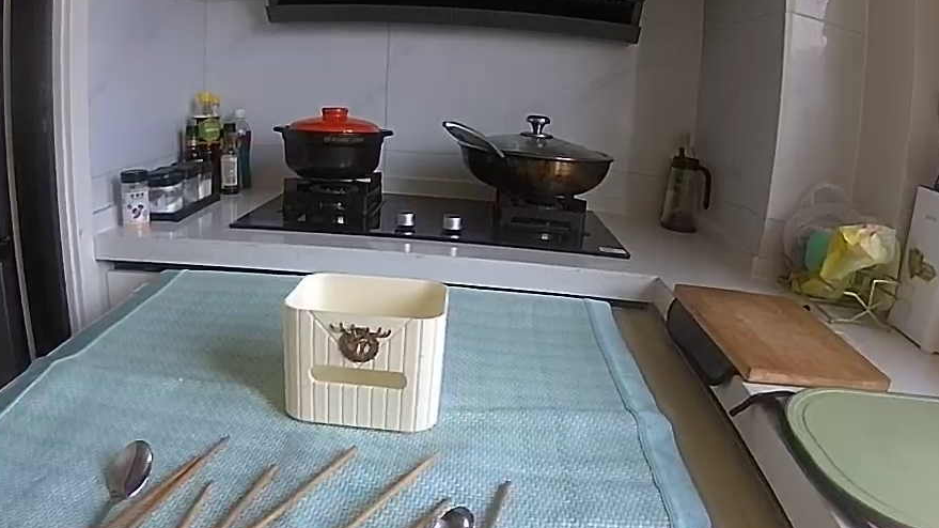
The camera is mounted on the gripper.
is the cream utensil box seen at x=361, y=342 over 7 centimetres wide
[A] Yes
[B] No
A
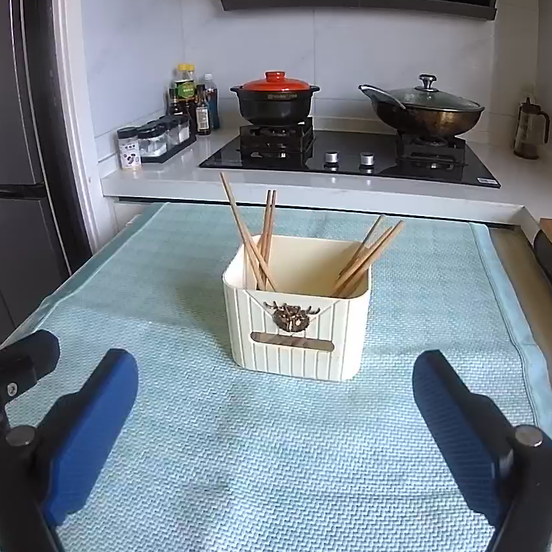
is the red-lidded pot over 40 centimetres wide
[A] Yes
[B] No
B
